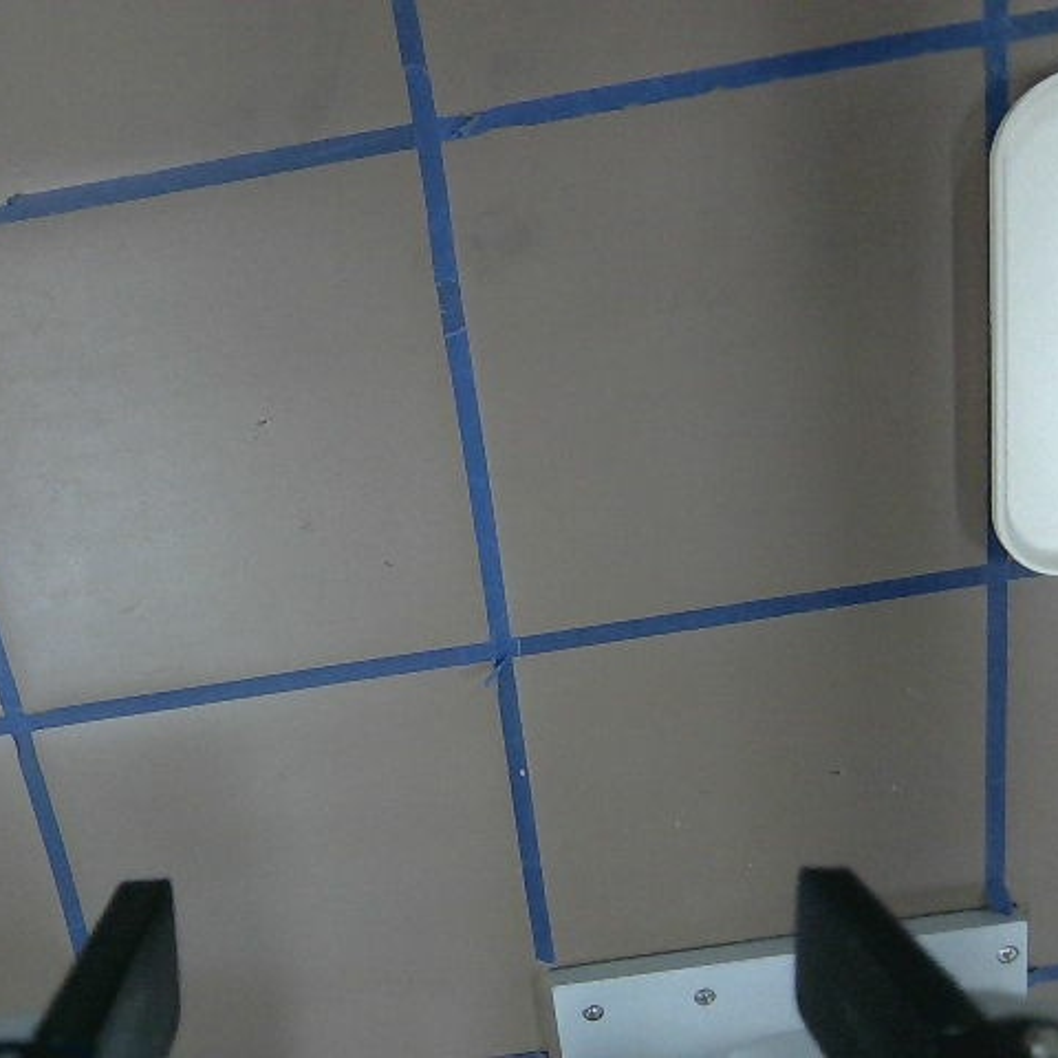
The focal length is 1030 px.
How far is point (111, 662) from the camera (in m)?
0.51
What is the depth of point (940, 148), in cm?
43.2
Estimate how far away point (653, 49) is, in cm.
42.2
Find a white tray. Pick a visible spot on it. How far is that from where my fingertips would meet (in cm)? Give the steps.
Where the fingertips would meet: pixel (478, 898), depth ≈ 16.0 cm
White tray: pixel (1048, 153), depth ≈ 43.0 cm
Forward = object depth − fingertip depth = 43.0 − 16.0 = 27.0 cm
Right of the fingertips ≈ 26.0 cm
Down from the fingertips ≈ -21.6 cm
Straight-line distance = √(forward² + right² + down²) = √(27.0² + 26.0² + (-21.6)²) = 43.3 cm
